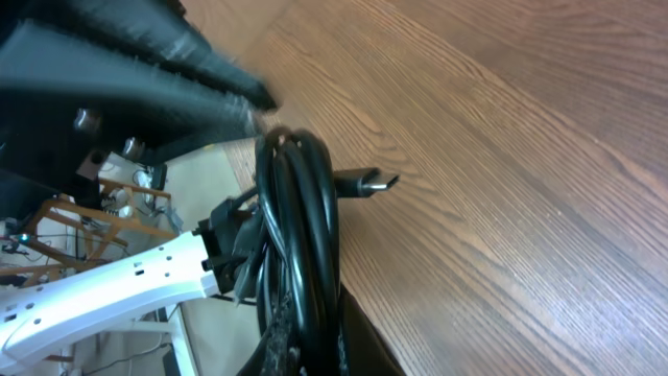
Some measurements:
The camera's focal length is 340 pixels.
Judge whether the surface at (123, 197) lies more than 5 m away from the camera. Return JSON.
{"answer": false}
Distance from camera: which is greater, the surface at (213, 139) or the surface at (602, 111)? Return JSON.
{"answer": "surface at (602, 111)"}
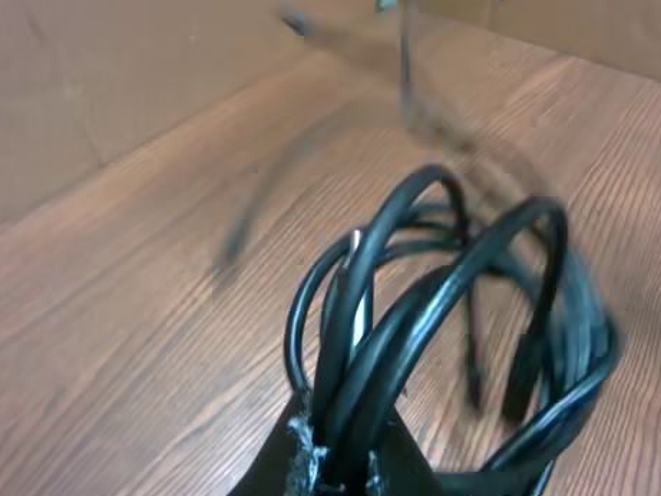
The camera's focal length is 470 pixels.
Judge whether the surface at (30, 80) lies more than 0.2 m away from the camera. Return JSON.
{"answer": true}
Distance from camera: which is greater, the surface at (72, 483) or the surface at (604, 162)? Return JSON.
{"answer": "surface at (604, 162)"}
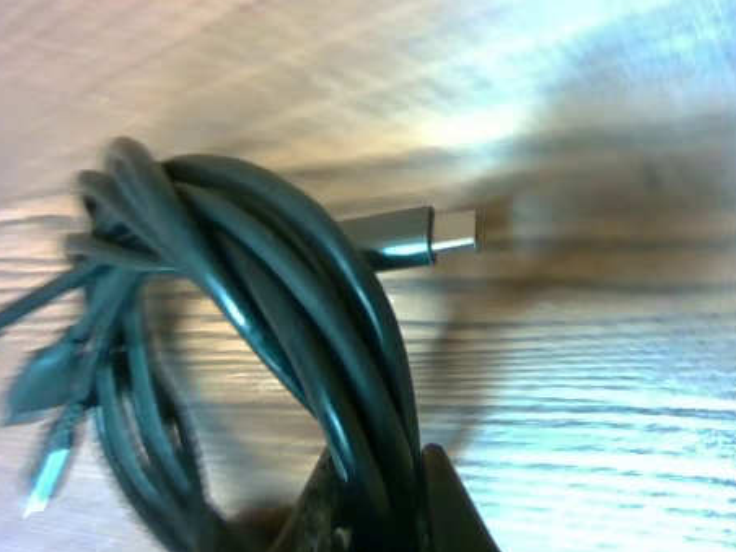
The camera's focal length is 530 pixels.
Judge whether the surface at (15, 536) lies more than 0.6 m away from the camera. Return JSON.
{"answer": false}
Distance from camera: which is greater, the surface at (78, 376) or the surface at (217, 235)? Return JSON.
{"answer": "surface at (78, 376)"}
